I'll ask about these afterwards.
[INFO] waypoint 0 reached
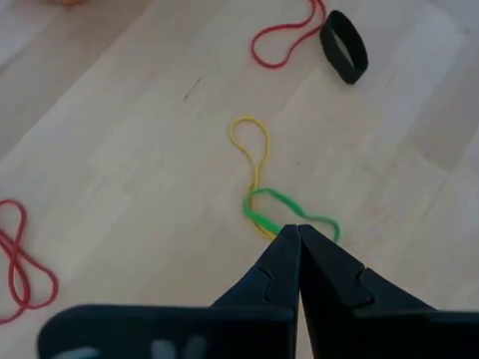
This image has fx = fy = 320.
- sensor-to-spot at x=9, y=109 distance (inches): 9.7
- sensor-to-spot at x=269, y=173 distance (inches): 9.6
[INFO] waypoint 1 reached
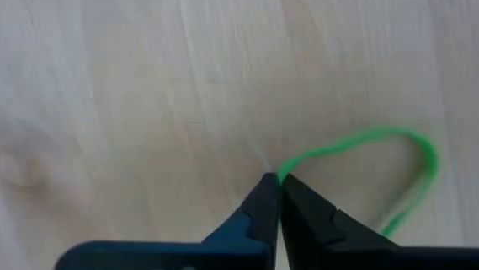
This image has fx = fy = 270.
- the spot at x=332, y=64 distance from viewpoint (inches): 3.6
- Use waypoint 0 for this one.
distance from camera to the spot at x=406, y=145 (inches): 10.0
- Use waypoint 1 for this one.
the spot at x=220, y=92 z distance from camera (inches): 3.8
